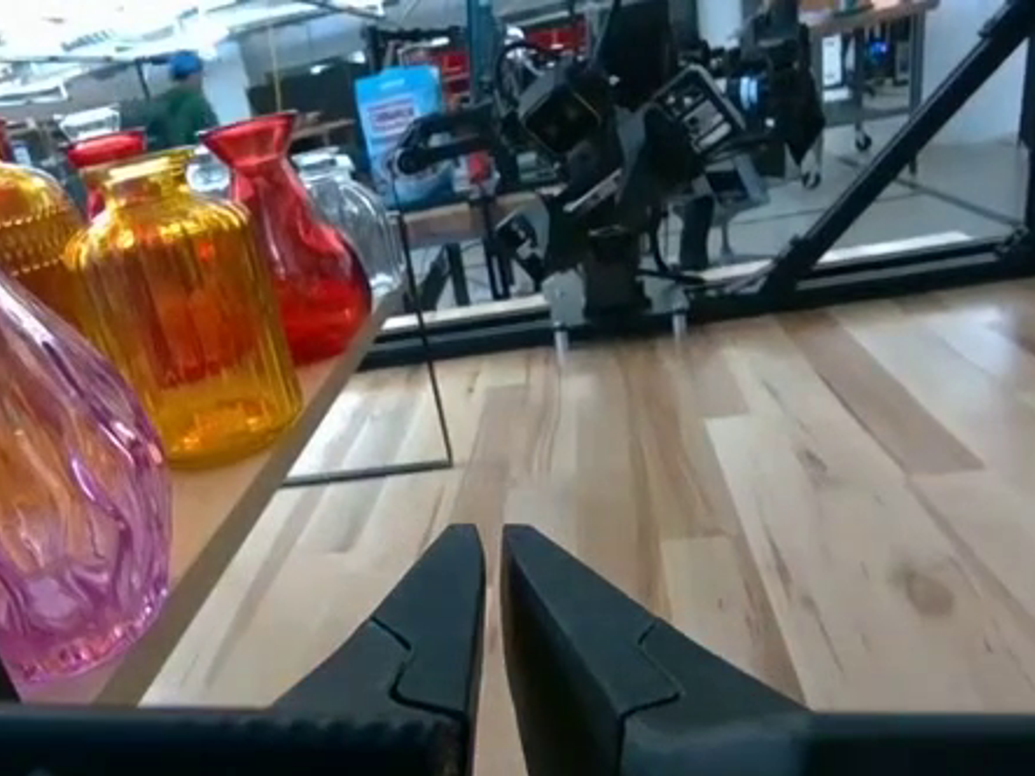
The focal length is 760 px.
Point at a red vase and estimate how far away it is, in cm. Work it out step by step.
Location: (321, 283)
Opposite edges: (247, 120), (342, 346)
Span in the image = sqrt((342 - 247)^2 + (346 - 120)^2) = 245 px
Actual span: about 10.1 cm
Depth = focal length * actual span / span in the image = 760 * 10.1 / 245 = 31.3 cm
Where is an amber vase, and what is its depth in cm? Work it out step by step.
Location: (181, 323)
Opposite edges: (136, 160), (217, 462)
Span in the image = sqrt((217 - 136)^2 + (462 - 160)^2) = 313 px
Actual span: about 9.4 cm
Depth = focal length * actual span / span in the image = 760 * 9.4 / 313 = 22.8 cm
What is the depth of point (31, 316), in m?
0.154
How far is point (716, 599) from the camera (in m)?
0.357
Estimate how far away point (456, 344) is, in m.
0.763
